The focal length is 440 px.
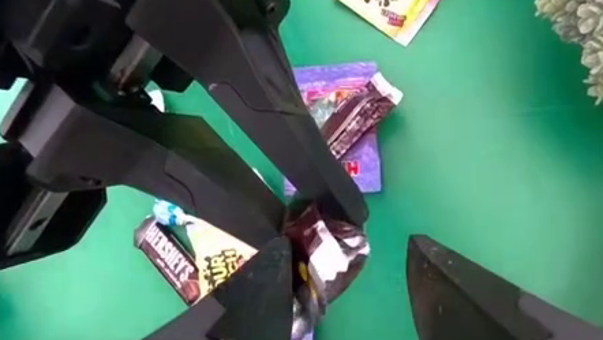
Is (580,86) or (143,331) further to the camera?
(143,331)

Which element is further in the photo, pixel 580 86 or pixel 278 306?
pixel 580 86

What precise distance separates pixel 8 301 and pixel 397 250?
351 millimetres

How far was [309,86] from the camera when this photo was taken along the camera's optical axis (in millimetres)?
335

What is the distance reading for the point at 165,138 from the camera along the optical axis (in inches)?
4.99

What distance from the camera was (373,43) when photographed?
0.334 meters

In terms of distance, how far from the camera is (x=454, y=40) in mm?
315

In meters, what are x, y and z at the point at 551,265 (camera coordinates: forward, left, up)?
(0.269, -0.154, -0.059)

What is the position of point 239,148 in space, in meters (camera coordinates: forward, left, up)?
(0.353, 0.049, 0.017)

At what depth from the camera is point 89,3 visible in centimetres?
11.6

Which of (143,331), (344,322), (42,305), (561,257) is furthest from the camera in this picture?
(42,305)

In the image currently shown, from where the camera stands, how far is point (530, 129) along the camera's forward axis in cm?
28.8

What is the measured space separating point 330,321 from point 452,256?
231mm

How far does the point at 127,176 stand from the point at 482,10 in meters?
0.280

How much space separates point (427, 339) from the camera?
9.1 cm

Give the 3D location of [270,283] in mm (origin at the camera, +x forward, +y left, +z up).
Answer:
(78, 5, -20)

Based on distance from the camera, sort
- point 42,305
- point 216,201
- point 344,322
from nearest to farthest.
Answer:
1. point 216,201
2. point 344,322
3. point 42,305

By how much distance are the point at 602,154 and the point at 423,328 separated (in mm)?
244

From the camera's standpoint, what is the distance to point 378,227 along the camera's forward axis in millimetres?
307

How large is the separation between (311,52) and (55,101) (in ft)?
0.826

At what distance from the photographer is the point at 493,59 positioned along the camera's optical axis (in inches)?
11.95

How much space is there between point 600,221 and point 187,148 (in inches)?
10.09

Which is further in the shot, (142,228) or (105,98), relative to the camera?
(142,228)
